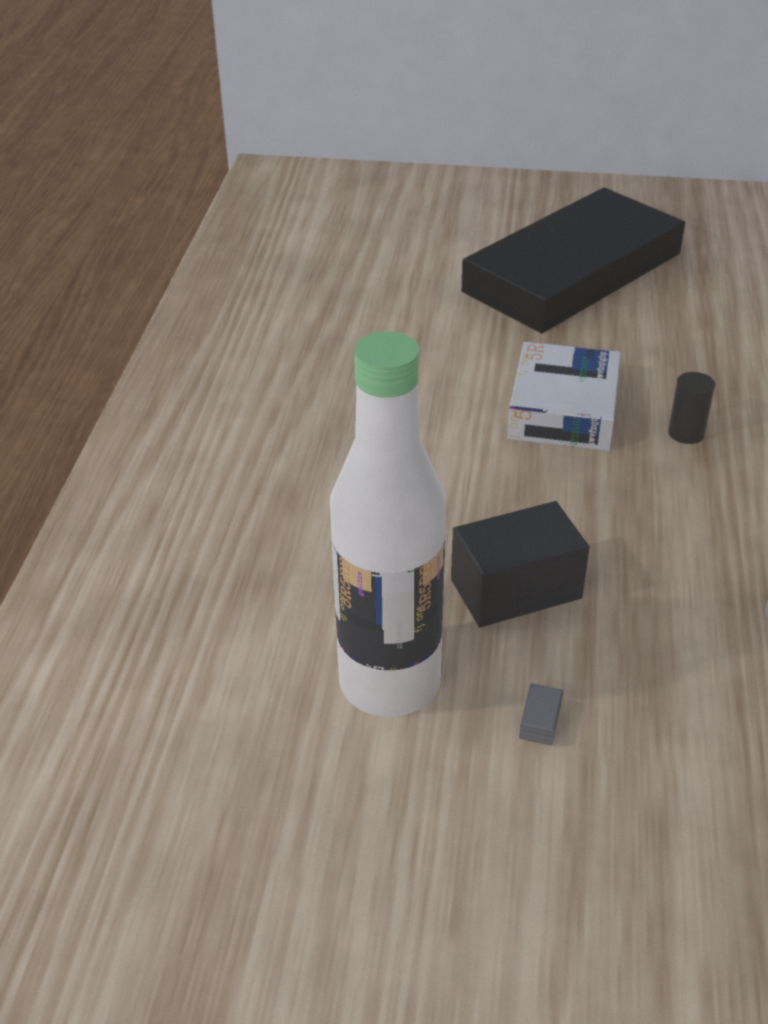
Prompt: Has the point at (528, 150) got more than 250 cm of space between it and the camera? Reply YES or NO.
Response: NO.

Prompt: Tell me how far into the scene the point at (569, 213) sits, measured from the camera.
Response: 107.5 cm.

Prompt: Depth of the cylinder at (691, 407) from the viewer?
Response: 86.1 cm.

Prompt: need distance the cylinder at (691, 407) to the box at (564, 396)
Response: 8.9 cm.

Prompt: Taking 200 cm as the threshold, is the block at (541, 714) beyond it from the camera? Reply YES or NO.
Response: NO.

